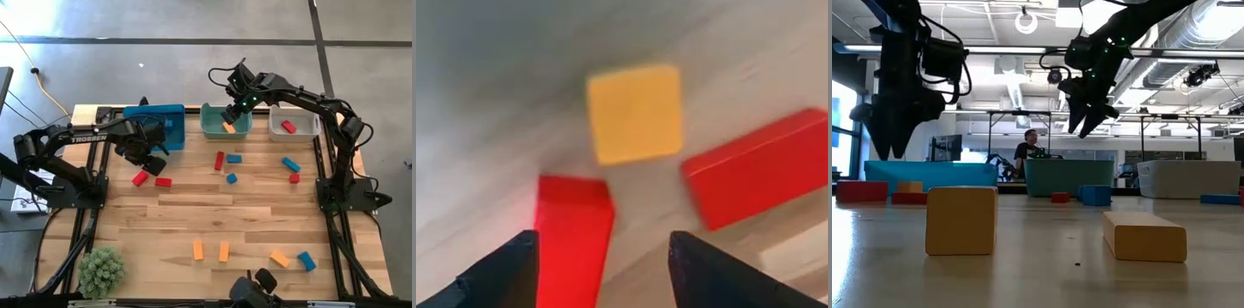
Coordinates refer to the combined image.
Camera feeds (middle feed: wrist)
sideways alignment to the orange cube at pixel (636, 113) = 1.0 cm to the right
TCP to the orange cube at pixel (636, 113) along tool axis = 3.3 cm
